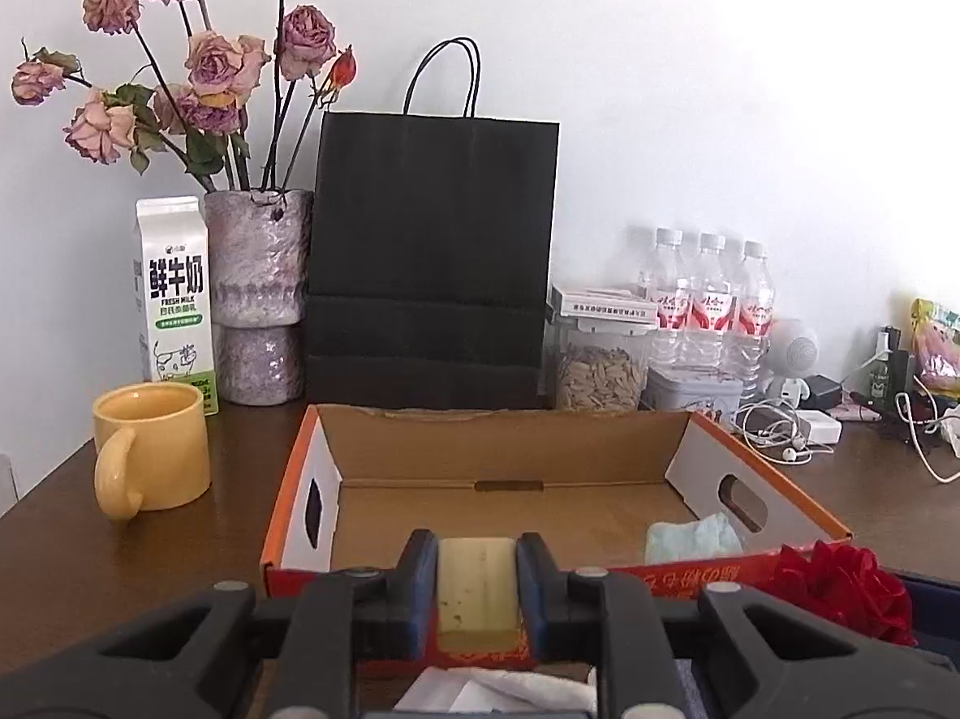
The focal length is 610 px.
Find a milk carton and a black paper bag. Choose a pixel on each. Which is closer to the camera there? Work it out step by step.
Milk carton: pixel (173, 300), depth ≈ 55.5 cm
Black paper bag: pixel (430, 230), depth ≈ 61.3 cm
Comparison: 55.5 < 61.3
Answer: milk carton
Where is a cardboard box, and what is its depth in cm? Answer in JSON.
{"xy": [583, 479], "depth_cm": 51.9}
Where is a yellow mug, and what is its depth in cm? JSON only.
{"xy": [150, 428], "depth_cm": 39.6}
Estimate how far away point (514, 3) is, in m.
0.630
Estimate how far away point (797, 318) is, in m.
0.774
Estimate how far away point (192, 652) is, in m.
0.072
